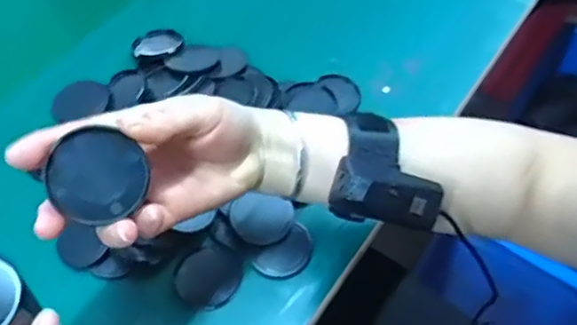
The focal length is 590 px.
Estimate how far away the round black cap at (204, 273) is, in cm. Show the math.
Edge pixels: (174, 277), (242, 277)
Physical span: about 5.2 cm
Apparent span = 242 - 174 = 68 px
Distance from the camera = focal length * physical span / apparent span = 590 * 5.2 / 68 = 45.1 cm
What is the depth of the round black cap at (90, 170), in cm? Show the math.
Edge pixels: (43, 174), (150, 174)
Physical span: about 5.5 cm
Apparent span = 150 - 43 = 107 px
Distance from the camera = focal length * physical span / apparent span = 590 * 5.5 / 107 = 30.3 cm
